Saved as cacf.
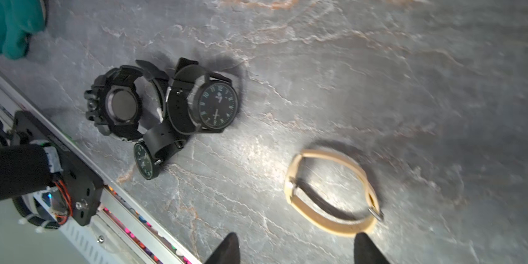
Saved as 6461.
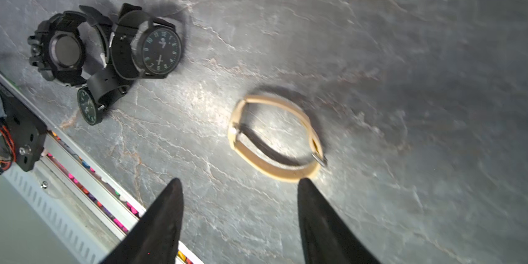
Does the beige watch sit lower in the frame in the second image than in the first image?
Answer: No
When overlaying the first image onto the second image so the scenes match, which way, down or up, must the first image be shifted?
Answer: Up
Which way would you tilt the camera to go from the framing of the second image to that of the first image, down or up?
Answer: Up
